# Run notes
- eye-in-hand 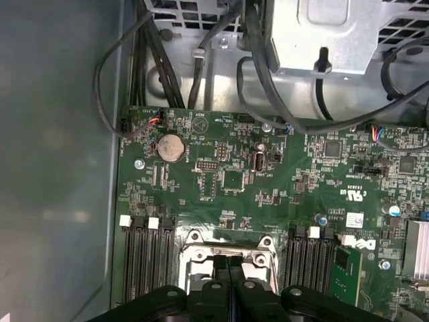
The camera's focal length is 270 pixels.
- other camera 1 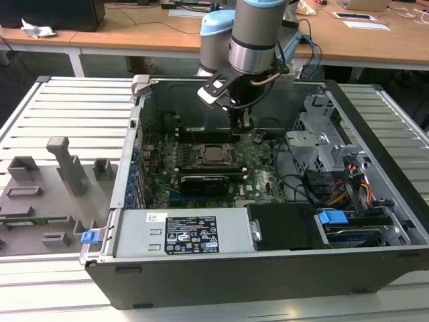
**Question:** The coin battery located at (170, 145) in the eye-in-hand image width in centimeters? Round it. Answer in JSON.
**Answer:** {"answer_cm": 2}

